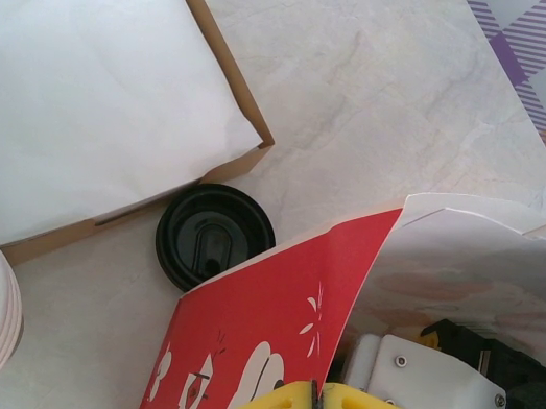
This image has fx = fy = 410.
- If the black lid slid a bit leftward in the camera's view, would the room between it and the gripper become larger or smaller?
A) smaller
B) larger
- B) larger
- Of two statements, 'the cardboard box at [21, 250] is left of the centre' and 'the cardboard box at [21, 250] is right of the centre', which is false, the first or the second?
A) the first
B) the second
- B) the second
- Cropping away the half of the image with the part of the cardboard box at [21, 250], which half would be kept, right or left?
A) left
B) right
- B) right
